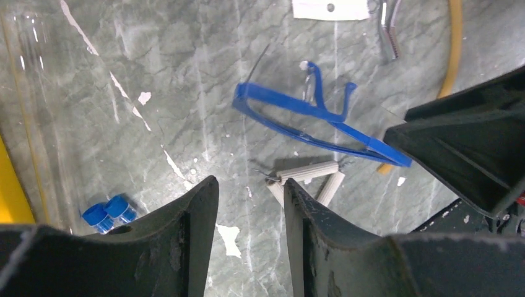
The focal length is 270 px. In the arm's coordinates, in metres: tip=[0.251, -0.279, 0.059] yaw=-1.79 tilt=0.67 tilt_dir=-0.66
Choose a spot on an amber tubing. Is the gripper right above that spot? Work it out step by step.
Amber tubing: at (383, 169)
Going straight down, the gripper lands at: (230, 153)
Offset right in the picture ≈ 0.146 m
Offset up in the picture ≈ -0.028 m
Picture right, in the arm's axes = (cos(yaw), sin(yaw)) = (cos(-1.79), sin(-1.79)) = (-0.217, -0.976)
Picture up, in the arm's axes = (-sin(yaw), cos(yaw)) = (0.976, -0.217)
Move = offset right × picture right + offset up × picture up = 0.146 × (-0.217, -0.976) + (-0.028) × (0.976, -0.217) = (-0.059, -0.136) m
New position = tip + move = (0.251, -0.279) + (-0.059, -0.136) = (0.192, -0.415) m
Length of the move = √((-0.059)² + (-0.136)²) = 0.148 m
Lined up (within 0.02 m)? 0.148 ≥ 0.02, so no
